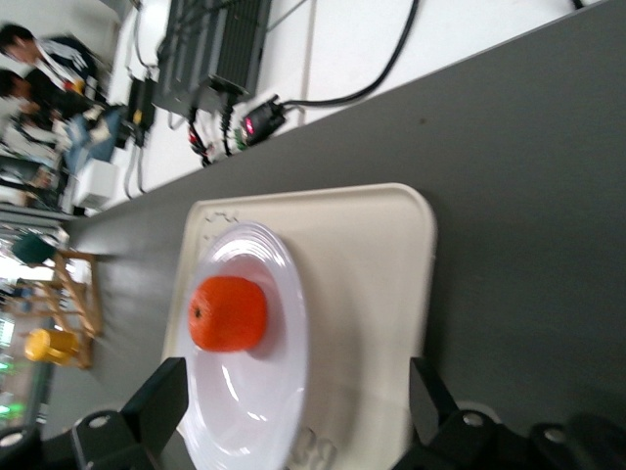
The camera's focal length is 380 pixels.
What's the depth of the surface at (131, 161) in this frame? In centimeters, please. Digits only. 90
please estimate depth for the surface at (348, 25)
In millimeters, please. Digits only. 345
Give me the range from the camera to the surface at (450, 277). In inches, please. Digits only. 9
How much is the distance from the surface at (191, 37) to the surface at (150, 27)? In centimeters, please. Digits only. 67
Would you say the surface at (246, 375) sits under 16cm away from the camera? Nope
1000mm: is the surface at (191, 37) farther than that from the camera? Nope
